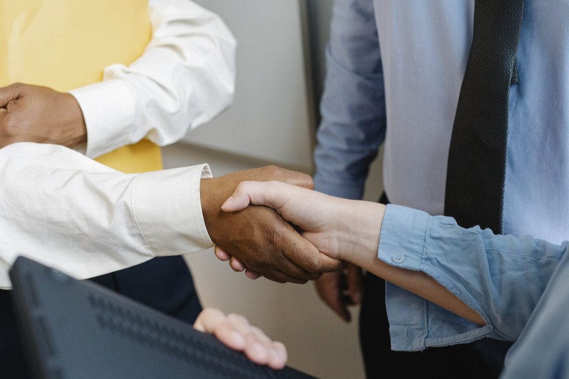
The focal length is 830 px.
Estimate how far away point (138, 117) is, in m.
0.907
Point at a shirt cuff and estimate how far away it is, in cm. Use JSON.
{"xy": [409, 306], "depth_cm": 79.9}
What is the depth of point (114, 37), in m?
0.921
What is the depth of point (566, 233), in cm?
76.5
